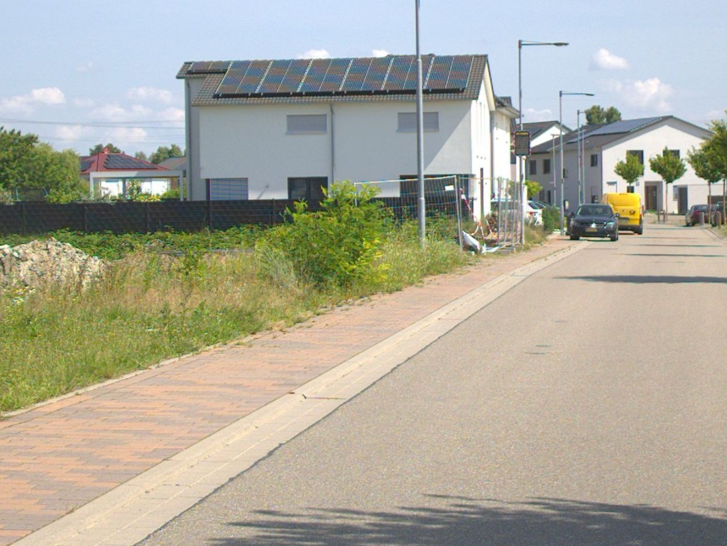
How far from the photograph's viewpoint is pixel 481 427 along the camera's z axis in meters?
14.2

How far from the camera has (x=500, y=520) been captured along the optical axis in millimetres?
10233

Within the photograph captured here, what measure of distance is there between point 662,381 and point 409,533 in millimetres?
8210

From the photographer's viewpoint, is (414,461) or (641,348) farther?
(641,348)

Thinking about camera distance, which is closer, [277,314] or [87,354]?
[87,354]

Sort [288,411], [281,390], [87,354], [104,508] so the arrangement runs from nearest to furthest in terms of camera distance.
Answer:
[104,508] → [288,411] → [281,390] → [87,354]

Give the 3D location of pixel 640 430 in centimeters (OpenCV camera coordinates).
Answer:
(185, 104, 1422)

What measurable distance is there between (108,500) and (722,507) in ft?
10.1

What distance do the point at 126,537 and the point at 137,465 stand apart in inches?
81.9

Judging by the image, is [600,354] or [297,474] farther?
[600,354]

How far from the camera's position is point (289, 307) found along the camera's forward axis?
25265mm

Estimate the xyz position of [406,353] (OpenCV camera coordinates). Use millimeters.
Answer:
(406, 763, 20269)

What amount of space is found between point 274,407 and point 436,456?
2.57 m

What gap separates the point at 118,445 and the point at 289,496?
2.09 m

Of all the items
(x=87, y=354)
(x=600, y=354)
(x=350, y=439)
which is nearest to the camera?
(x=350, y=439)

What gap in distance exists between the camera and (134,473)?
37.5ft

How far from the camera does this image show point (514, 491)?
36.9ft

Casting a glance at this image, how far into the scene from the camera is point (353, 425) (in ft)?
47.0

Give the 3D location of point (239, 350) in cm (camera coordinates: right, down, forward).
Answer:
(-120, 74, 2053)

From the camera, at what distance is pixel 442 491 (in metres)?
11.2

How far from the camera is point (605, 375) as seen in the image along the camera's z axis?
60.1ft

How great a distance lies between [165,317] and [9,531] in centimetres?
1443

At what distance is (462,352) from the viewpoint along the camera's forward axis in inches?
814
